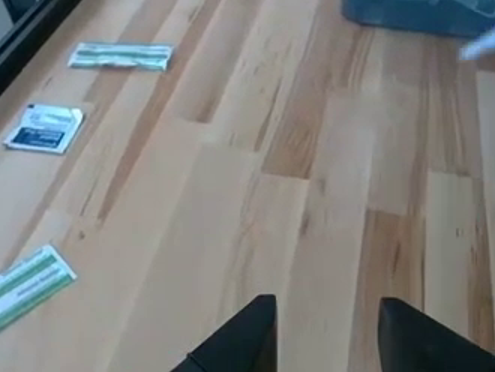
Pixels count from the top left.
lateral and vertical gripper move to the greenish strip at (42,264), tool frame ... left 0.18 meters, down 0.07 meters
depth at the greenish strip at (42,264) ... 0.32 meters
